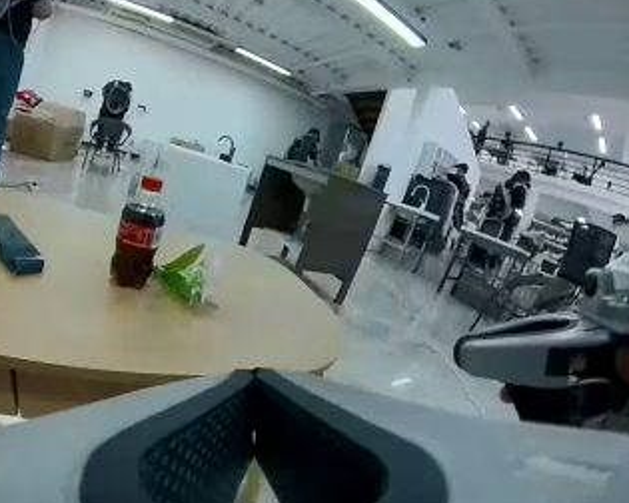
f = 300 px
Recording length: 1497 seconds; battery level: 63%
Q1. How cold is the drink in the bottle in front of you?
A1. I can't tell how cold the drink is just by looking at the photo.

Q2. I'm checking: the spot at pixel column 480, row 386 further than 2 meters from the camera? Answer yes or no.
A2. No

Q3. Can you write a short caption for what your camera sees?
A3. A bottle of dark soda and a green packet sit on a round-edged wooden table in a busy, bright white workspace.

Q4. Judge whether the spot at pixel column 484, row 408 lies more than 3 meters away from the camera. Answer yes or no.
A4. No

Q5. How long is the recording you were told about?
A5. The recording is 1497 seconds long.

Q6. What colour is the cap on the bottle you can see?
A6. Red

Q7. Which is the more distant of the spot near column 24, row 308 and the spot at pixel column 180, row 52?
A7. spot at pixel column 180, row 52

Q8. So how far is the spot at pixel column 180, row 52 from the spot near column 24, row 308? (Unit: metres) Digits only.
A8. 5.66

